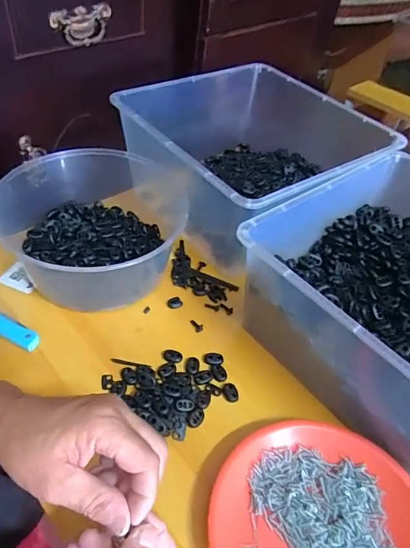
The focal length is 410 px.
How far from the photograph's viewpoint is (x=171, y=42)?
0.658 meters

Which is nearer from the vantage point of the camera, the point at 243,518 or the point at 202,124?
the point at 243,518

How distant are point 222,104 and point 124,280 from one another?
0.364 meters

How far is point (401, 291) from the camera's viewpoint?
495mm

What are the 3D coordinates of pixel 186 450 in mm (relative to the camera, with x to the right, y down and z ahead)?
(-18, 174, 385)

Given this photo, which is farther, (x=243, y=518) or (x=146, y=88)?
(x=146, y=88)

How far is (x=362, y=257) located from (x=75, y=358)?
37.2cm

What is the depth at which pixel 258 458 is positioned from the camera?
1.222 feet

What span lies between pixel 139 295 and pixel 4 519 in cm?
28.5

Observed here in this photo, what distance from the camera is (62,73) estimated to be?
589 mm

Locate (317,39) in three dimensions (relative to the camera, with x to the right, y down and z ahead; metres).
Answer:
(0.249, -0.519, 0.973)

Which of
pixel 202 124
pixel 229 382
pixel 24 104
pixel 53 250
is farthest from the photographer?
pixel 202 124

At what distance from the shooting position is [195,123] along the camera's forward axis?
0.682 meters

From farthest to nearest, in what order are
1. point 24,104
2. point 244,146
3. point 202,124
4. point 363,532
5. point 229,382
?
point 244,146, point 202,124, point 24,104, point 229,382, point 363,532

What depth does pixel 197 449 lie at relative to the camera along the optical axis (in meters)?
0.387

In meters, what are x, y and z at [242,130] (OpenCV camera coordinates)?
(0.066, -0.256, 0.763)

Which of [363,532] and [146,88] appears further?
[146,88]

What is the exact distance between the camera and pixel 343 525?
34.5cm

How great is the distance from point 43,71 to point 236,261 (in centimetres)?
36.7

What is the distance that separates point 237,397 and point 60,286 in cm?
25.7

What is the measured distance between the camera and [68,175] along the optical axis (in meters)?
0.682

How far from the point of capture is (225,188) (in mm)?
454

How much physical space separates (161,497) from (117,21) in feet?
1.997
